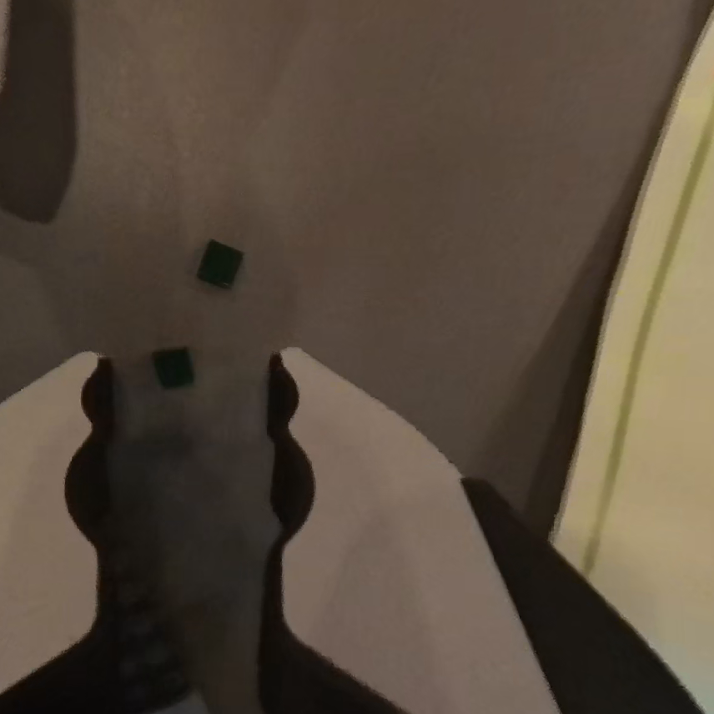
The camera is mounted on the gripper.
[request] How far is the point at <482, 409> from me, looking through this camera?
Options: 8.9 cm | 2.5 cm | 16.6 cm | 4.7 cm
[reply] 16.6 cm
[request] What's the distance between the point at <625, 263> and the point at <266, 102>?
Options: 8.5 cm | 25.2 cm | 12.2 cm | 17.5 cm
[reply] 8.5 cm
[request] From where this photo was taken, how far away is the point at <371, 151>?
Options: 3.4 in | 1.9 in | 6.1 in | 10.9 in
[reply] 6.1 in
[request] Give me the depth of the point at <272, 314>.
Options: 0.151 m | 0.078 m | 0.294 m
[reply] 0.151 m
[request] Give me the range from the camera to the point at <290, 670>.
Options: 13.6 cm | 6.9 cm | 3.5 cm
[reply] 6.9 cm
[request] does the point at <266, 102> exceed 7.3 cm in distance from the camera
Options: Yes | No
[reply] Yes
